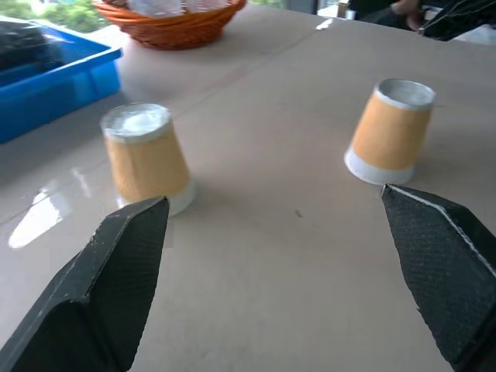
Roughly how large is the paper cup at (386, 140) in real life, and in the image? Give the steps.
Actual size ~ 9.7 cm
Endpoints: (373, 183), (405, 80)
Size in the image = sqrt((405 - 373)**2 + (183 - 80)**2) = 108 px
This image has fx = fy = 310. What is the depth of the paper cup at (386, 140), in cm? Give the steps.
Distance from the camera = focal length * actual size / size in the image = 310 * 9.7 / 108 = 27.8 cm
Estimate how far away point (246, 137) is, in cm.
35.9
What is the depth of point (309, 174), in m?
0.309
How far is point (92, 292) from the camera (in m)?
0.058
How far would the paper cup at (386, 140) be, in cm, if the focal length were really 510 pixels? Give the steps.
Distance from the camera = focal length * actual size / size in the image = 510 * 9.7 / 108 = 45.8 cm
